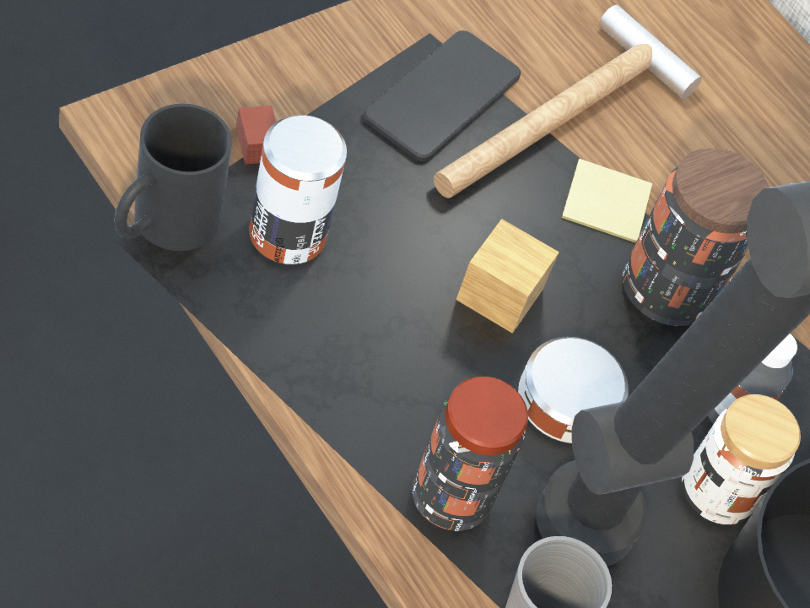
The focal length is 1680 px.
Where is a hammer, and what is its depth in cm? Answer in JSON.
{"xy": [575, 100], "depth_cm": 153.0}
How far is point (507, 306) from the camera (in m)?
1.381
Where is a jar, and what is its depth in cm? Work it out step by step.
Location: (741, 458)
Edges: (707, 434), (773, 483)
Size in pixels = √((773 - 707)² + (483 - 434)²) = 82 px
Physical size ≈ 6.1 cm
Distance = focal length × physical size / size in pixels = 1680 × 6.1 / 82 = 125.0 cm
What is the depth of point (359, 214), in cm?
144.4
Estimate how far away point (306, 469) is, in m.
1.302
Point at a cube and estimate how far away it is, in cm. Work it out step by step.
Location: (506, 275)
Edges: (482, 315), (530, 235)
Size in pixels = √((530 - 482)² + (315 - 235)²) = 93 px
Physical size ≈ 7.8 cm
Distance = focal length × physical size / size in pixels = 1680 × 7.8 / 93 = 140.9 cm
